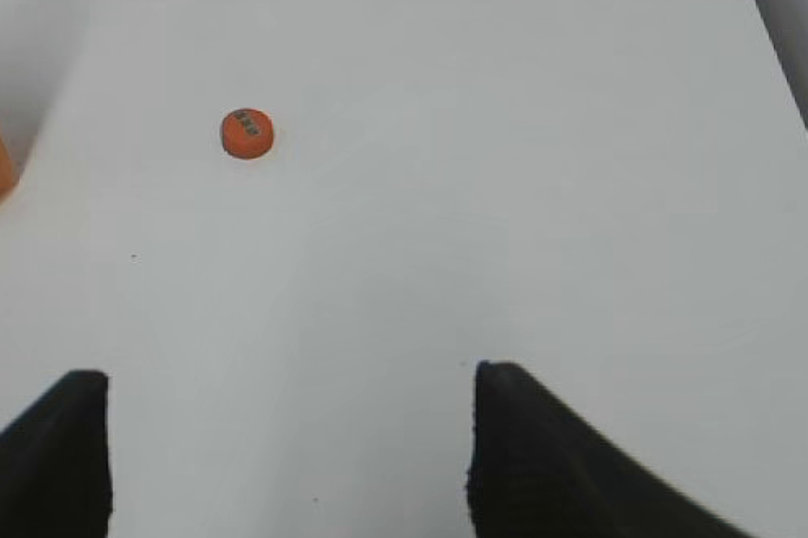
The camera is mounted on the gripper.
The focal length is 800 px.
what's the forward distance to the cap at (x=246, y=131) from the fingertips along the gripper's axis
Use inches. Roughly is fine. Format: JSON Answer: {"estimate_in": 13}
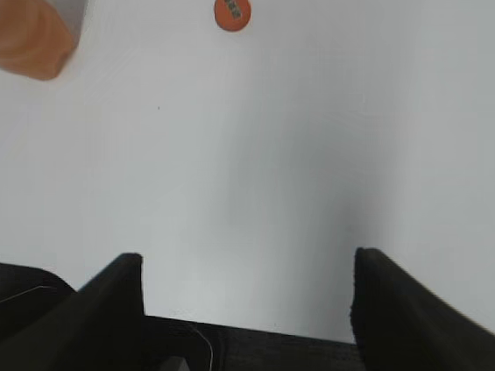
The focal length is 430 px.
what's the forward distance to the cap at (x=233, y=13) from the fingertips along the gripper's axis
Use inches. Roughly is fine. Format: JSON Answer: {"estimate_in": 11}
